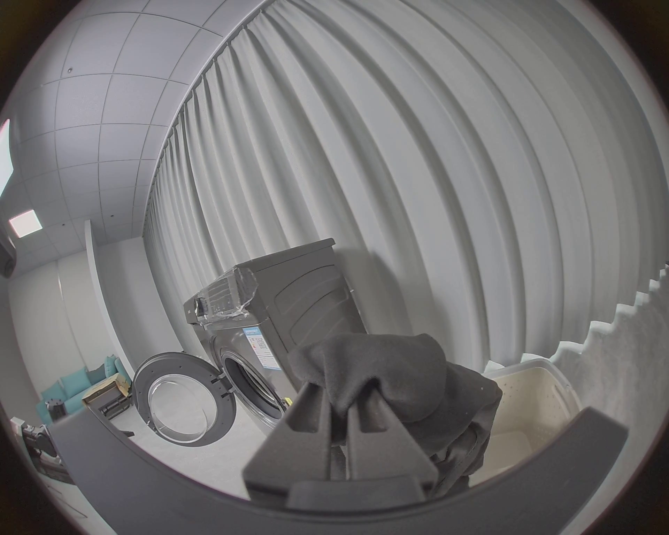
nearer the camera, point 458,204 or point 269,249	point 458,204
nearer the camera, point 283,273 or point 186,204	point 283,273
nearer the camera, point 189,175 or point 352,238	point 352,238
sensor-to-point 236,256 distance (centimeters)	118.3
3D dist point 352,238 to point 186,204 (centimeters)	170.2
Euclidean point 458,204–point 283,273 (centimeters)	66.7
